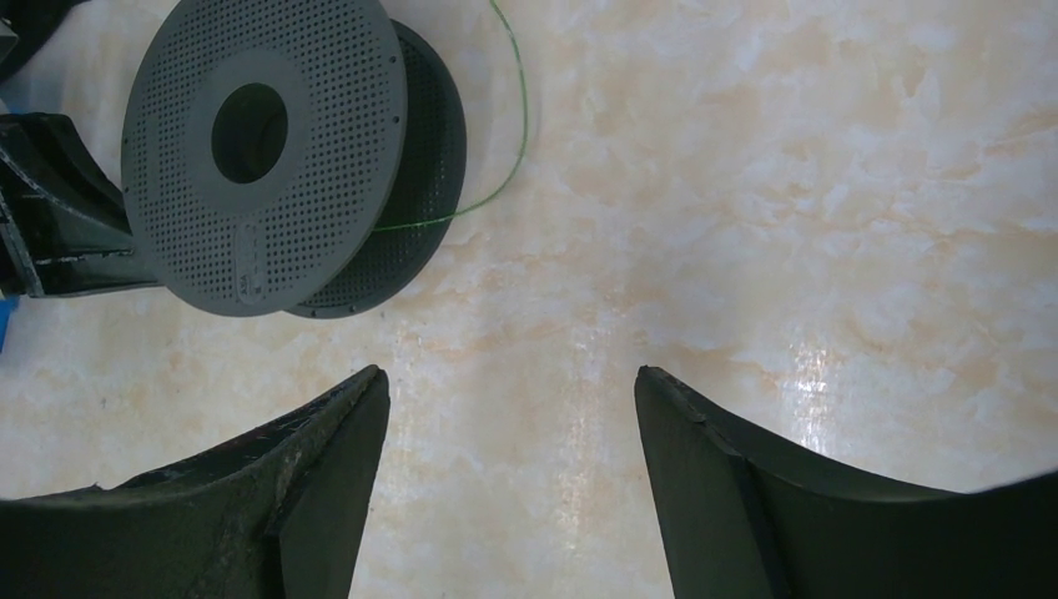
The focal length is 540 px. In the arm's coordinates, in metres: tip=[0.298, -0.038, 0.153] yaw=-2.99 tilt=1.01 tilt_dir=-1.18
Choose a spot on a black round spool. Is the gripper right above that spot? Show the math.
Black round spool: at (391, 258)
Going straight down, the gripper lands at: (612, 368)
Error right in the picture ≈ -0.135 m
Error up in the picture ≈ 0.064 m
Picture right, in the arm's axes = (cos(yaw), sin(yaw)) = (cos(-2.99), sin(-2.99)) = (-0.989, -0.151)
Picture up, in the arm's axes = (-sin(yaw), cos(yaw)) = (0.151, -0.989)
Move = error right * picture right + error up * picture up = -0.135 * (-0.989, -0.151) + 0.064 * (0.151, -0.989) = (0.143, -0.043) m
New position = tip + move = (0.298, -0.038) + (0.143, -0.043) = (0.441, -0.081) m
Distance to move = sqrt(0.143^2 + (-0.043)^2) = 0.149 m
Lined up (within 0.02 m)? 0.149 >= 0.02, so no
